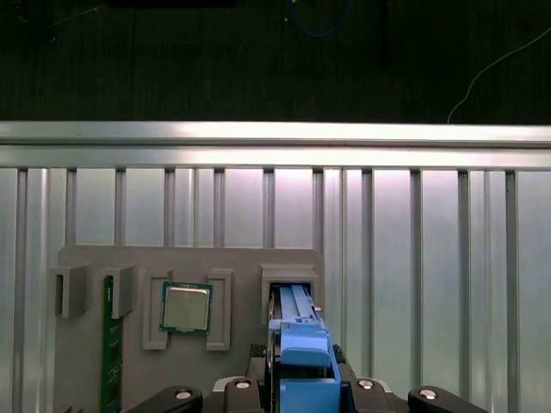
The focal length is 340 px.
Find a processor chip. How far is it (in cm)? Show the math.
Position in the image: (186, 306)
Opposite edges: (161, 306), (210, 309)
Apparent span = √((210 - 161)² + (309 - 306)²) = 49 px
Real span ≈ 3.6 cm
Depth = focal length × real span / apparent span = 340 × 3.6 / 49 = 25.0 cm
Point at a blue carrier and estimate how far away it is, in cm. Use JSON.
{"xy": [300, 340], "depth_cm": 12.0}
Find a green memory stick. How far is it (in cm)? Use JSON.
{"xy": [108, 343], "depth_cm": 24.2}
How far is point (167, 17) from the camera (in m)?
1.105
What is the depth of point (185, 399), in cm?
9.6
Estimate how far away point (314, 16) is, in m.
1.117
